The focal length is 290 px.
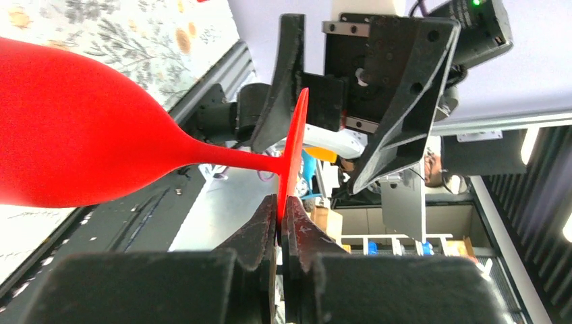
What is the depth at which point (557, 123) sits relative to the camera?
0.703 m

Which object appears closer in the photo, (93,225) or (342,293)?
(342,293)

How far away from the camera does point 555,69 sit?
0.630 m

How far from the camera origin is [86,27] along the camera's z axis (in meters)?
0.301

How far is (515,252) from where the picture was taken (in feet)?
11.787

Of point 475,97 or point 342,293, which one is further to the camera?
point 475,97

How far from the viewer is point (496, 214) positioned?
155.33 inches

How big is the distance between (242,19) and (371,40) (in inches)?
21.35

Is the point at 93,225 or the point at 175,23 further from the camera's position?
the point at 175,23

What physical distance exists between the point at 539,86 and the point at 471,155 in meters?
0.257

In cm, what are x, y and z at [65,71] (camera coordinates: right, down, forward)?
(-9.8, -4.1, 12.7)

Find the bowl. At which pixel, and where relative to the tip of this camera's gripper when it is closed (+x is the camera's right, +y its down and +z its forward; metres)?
[67,128], offset (-0.091, -0.034, -0.027)

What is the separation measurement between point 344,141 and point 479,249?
14.596 feet

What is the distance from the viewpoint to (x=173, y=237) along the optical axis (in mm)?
398

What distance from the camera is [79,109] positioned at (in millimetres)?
124

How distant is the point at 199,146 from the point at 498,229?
4.700m

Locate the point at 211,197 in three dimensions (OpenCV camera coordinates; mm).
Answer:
(-132, 56, 502)

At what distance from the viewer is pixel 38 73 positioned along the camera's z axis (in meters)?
0.124
